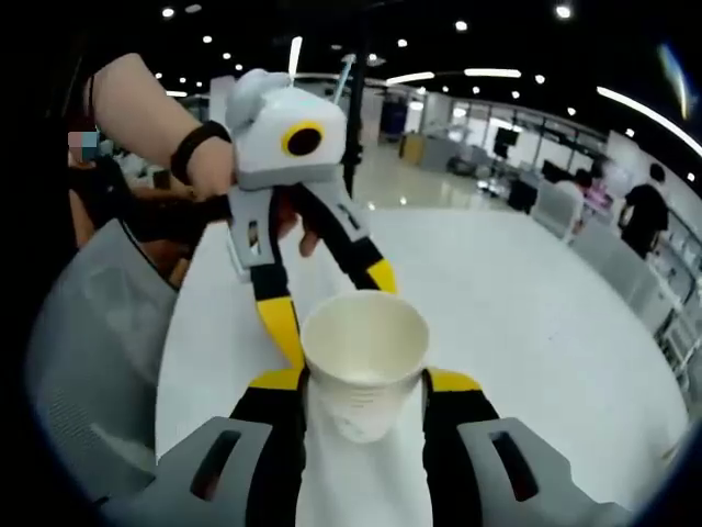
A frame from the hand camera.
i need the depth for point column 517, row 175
402 centimeters.
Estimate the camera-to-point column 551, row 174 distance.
330 centimeters.
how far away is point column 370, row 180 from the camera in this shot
386 centimeters.
